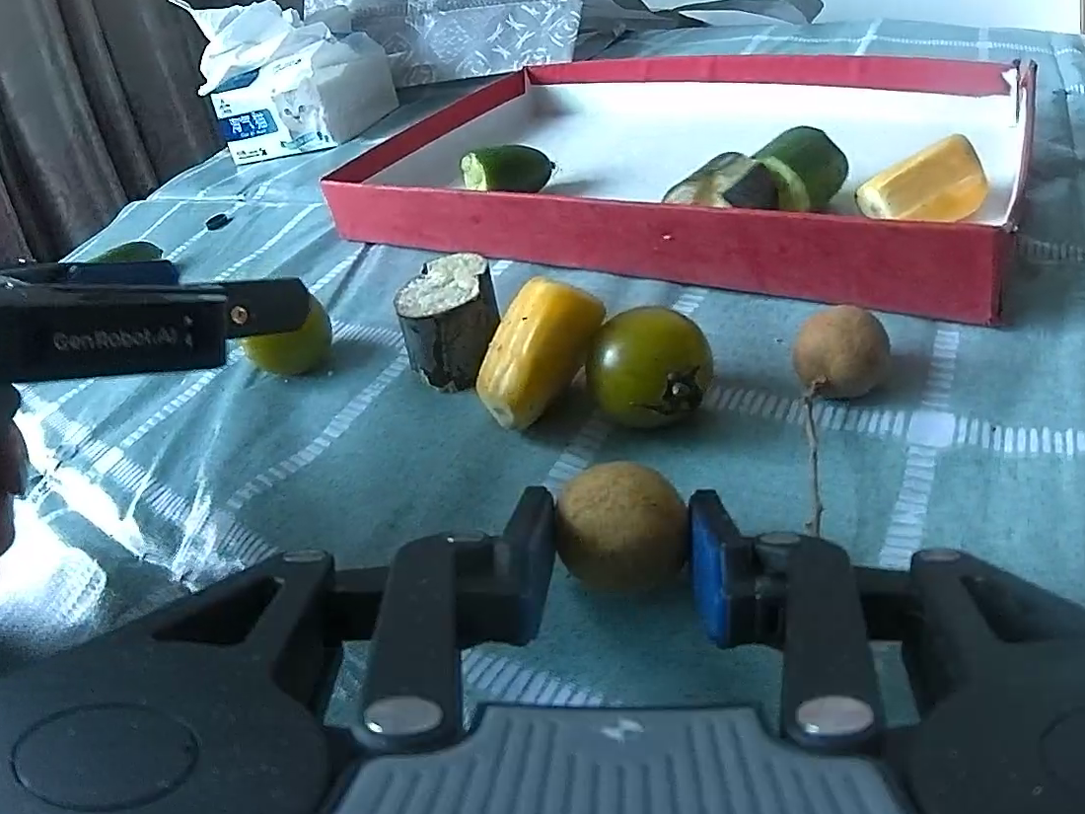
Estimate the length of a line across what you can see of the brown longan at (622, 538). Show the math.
True span ≈ 2.4 cm
Opposite edges: (622, 461), (622, 592)
Span in pixels = 592 − 461 = 131 px
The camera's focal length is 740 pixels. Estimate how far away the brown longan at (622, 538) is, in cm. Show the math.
Distance from the camera = focal length × true span / span in pixels = 740 × 2.4 / 131 = 13.6 cm
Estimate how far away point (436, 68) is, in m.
0.59
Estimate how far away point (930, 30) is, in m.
0.53
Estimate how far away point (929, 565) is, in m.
0.08
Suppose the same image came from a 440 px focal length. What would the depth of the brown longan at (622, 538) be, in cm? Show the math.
Distance from the camera = focal length × true span / span in pixels = 440 × 2.4 / 131 = 8.1 cm
